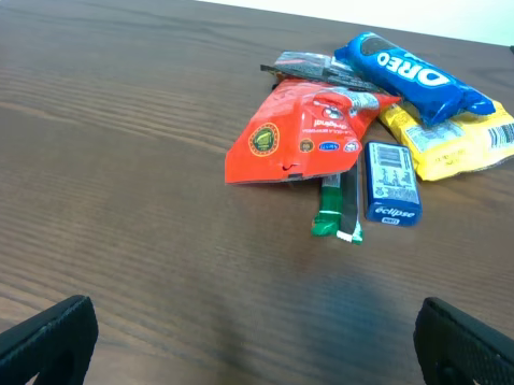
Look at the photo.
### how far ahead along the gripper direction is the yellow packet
21.4 centimetres.

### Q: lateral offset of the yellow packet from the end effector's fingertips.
17.7 centimetres right.

